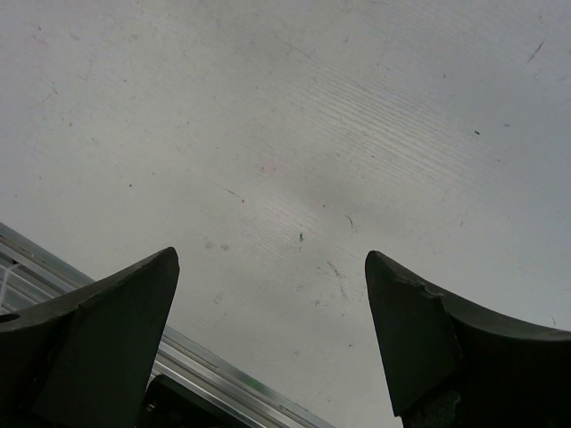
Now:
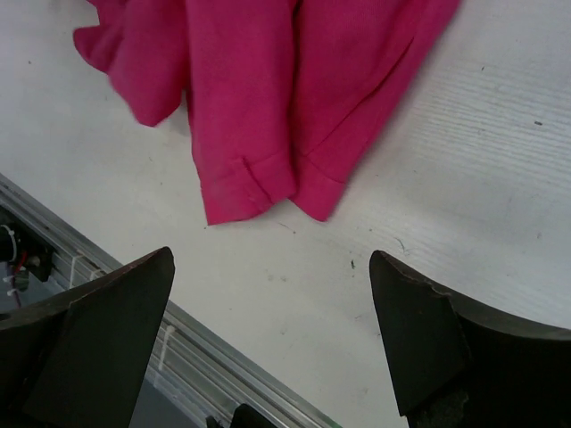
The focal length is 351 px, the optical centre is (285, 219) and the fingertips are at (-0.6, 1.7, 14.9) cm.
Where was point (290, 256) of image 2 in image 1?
[235, 225]
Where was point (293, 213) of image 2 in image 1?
[243, 182]
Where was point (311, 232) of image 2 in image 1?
[262, 202]
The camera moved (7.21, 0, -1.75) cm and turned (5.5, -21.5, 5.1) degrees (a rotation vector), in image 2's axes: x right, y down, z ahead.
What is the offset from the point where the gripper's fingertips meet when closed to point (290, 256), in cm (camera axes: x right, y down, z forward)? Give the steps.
In image 1: (235, 225)
Lens distortion: small
Corrected for the turn = (235, 225) rotated by (-5.5, 21.5, -5.1) degrees = (371, 258)
Shift in x = 371 - 290 = 81 px
Pixels from centre = 371 - 285 = 86 px
Depth = (focal length · move right - pixels from centre · move ahead) / shift = (351 · 7.21 - 86 · (-1.75)) / 81 = (2530.71 - (-150.5)) / 81 = 2681.21 / 81 = 33.1 cm
Right of the camera = (x - centre x) · depth / focal length = (290 - 285) · 33.1 / 351 = 0.5 cm
Down from the camera = (y - centre y) · depth / focal length = (256 - 219) · 33.1 / 351 = 3.5 cm
Offset = (right, down, depth) - fingertips = (0.5, 3.5, 33.1) - (-0.6, 1.7, 14.9) = (1.1, 1.8, 18.2) cm
Would closing now pinch that exact spot? no
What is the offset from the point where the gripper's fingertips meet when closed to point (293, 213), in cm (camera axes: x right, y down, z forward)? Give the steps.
In image 1: (243, 182)
Lens distortion: small
Corrected for the turn = (243, 182) rotated by (-5.5, 21.5, -5.1) degrees = (375, 214)
Shift in x = 375 - 293 = 82 px
Pixels from centre = 375 - 285 = 90 px
Depth = (focal length · move right - pixels from centre · move ahead) / shift = (351 · 7.21 - 90 · (-1.75)) / 82 = (2530.71 - (-157.5)) / 82 = 2688.21 / 82 = 32.8 cm
Right of the camera = (x - centre x) · depth / focal length = (293 - 285) · 32.8 / 351 = 0.7 cm
Down from the camera = (y - centre y) · depth / focal length = (213 - 219) · 32.8 / 351 = -0.6 cm
Offset = (right, down, depth) - fingertips = (0.7, -0.6, 32.8) - (-0.6, 1.7, 14.9) = (1.3, -2.3, 17.9) cm
Would closing now pinch that exact spot? no
